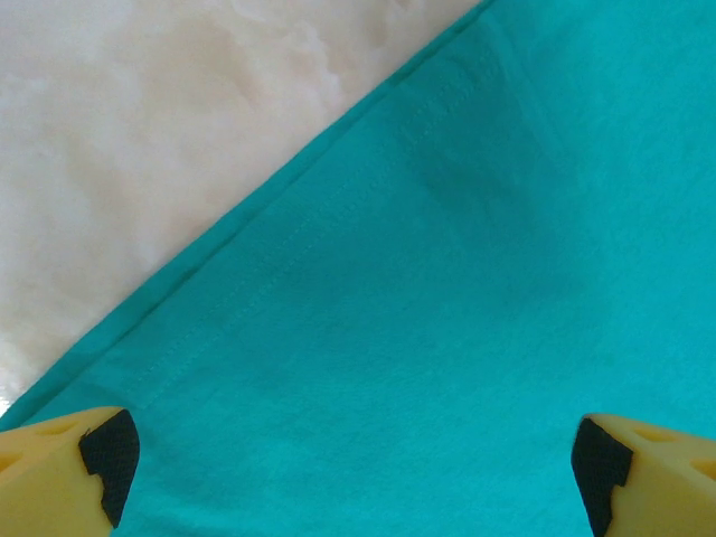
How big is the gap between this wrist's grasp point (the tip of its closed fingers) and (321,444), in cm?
5.0

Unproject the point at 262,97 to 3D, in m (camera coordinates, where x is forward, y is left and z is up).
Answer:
(0.131, 0.026, 0.052)

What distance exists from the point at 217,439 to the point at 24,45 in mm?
119

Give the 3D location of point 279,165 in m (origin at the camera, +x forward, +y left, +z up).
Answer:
(0.134, 0.022, 0.033)

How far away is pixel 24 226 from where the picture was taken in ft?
0.379

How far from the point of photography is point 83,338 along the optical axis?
0.120 metres

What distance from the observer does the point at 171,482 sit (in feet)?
0.414

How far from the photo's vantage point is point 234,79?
129mm

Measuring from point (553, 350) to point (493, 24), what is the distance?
0.118 metres

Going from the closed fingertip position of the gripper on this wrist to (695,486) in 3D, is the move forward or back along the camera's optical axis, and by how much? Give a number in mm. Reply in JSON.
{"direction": "back", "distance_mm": 31}

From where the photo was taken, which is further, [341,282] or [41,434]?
[341,282]

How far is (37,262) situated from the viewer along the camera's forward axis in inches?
4.59

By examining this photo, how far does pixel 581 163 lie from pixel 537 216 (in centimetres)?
2.8

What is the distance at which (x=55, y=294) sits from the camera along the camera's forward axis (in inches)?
4.64

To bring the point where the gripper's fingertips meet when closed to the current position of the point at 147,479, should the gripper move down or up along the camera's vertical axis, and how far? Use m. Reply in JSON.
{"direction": "down", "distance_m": 0.025}

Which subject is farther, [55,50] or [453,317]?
[453,317]

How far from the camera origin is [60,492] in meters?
0.072

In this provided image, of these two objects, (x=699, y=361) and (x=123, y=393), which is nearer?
(x=123, y=393)

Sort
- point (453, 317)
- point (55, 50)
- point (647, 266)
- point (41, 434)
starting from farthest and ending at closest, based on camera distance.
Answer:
point (647, 266), point (453, 317), point (55, 50), point (41, 434)

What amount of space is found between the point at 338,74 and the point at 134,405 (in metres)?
0.116

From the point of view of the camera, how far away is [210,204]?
5.05 inches

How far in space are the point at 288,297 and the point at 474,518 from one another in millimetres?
102

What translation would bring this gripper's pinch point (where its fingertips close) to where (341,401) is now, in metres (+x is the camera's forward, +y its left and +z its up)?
(0.046, 0.004, -0.007)

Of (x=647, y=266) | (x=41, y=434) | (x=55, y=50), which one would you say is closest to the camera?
(x=41, y=434)

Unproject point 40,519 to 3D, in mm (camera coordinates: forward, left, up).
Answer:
(68, 48, -39)

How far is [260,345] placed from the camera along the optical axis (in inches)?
5.23

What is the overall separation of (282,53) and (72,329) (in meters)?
0.100
